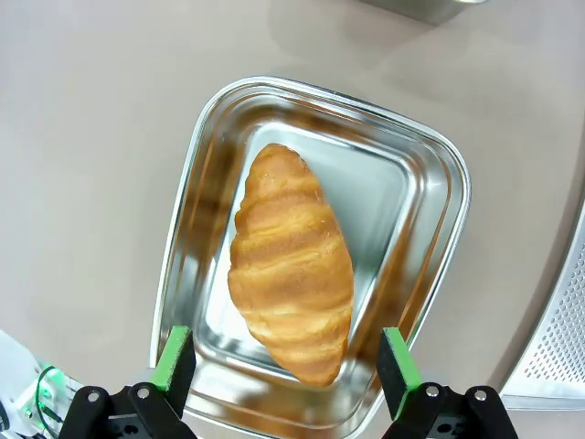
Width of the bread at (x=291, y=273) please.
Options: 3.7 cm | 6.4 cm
6.4 cm
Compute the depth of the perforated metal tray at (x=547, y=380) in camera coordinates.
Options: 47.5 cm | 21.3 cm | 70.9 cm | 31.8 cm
21.3 cm
